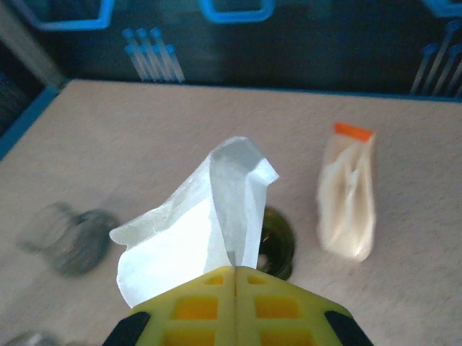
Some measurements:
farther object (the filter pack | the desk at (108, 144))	The desk
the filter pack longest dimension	181 millimetres
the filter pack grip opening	65 millimetres
